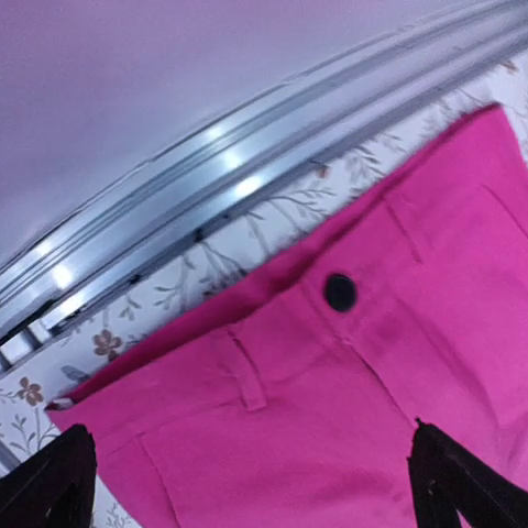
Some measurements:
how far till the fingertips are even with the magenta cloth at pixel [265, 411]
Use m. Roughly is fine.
Around 0.09 metres forward.
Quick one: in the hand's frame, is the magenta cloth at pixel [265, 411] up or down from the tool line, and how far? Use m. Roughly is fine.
Shift 0.08 metres down.
